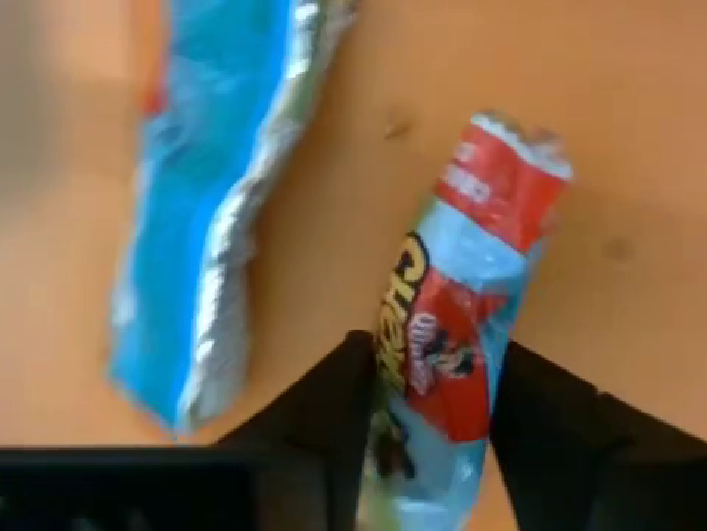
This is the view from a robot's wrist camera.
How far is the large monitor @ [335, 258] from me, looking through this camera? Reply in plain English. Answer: This photo doesn't show any large monitor.
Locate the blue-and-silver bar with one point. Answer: [206, 192]
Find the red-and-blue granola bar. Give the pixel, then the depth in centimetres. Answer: [473, 280], 8.0 cm
